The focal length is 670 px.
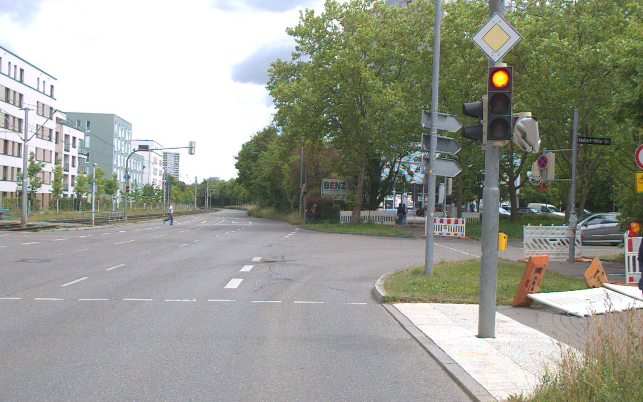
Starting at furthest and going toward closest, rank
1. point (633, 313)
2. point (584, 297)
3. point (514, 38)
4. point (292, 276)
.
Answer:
point (292, 276)
point (584, 297)
point (514, 38)
point (633, 313)

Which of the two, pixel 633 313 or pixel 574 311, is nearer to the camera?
pixel 633 313

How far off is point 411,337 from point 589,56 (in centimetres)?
2736

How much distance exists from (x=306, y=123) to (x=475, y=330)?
39351 millimetres

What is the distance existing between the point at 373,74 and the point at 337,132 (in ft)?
35.0

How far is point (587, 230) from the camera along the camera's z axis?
33.4 metres

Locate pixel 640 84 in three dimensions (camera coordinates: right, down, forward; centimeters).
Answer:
(761, -265, 1620)

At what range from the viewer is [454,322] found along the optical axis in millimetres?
8946

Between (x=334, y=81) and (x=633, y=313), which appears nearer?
(x=633, y=313)

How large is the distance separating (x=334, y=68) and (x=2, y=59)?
1962 inches

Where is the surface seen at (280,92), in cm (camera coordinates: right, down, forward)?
(-251, -635, 4111)

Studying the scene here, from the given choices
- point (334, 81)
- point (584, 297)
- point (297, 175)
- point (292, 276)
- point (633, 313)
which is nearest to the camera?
point (633, 313)

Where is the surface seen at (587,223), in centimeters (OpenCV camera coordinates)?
(1313, 105, 3336)

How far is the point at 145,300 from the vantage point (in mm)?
10731

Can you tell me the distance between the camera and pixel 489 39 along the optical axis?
7.91 metres

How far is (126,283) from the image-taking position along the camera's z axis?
42.8 ft

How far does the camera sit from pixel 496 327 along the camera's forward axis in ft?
28.6

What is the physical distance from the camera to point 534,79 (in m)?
35.1

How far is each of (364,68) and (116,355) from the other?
36.8 m

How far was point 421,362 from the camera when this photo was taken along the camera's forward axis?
6.80 metres

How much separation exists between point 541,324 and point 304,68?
3656cm

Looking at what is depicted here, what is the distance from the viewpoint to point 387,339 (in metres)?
7.91

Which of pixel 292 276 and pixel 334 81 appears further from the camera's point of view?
pixel 334 81
